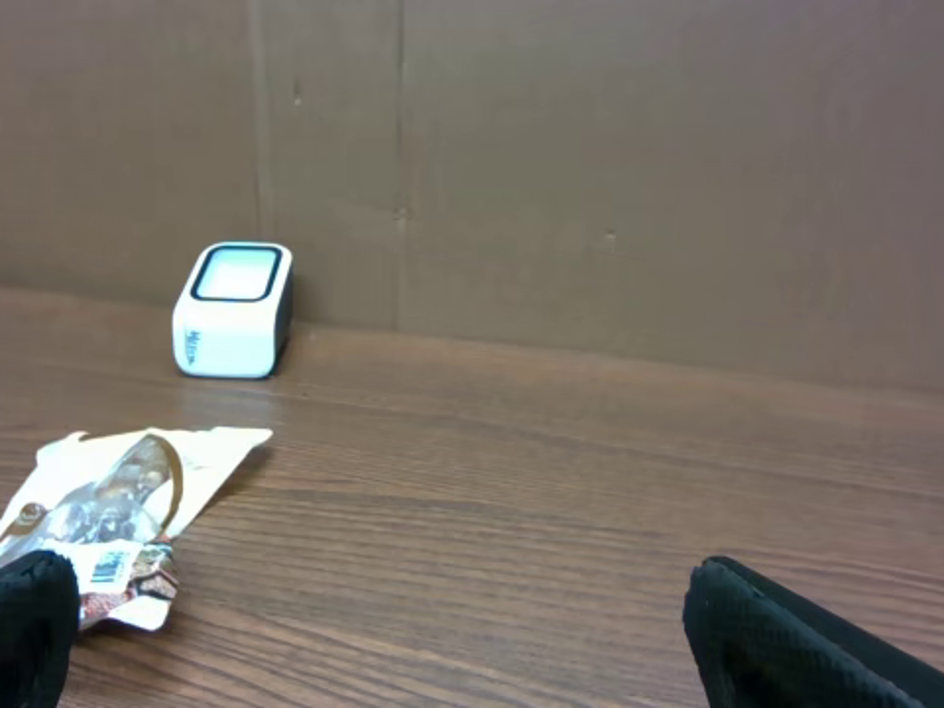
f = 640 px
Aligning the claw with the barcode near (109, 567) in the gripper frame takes 0.13 m left and 0.15 m down.
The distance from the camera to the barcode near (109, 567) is 0.30 m.
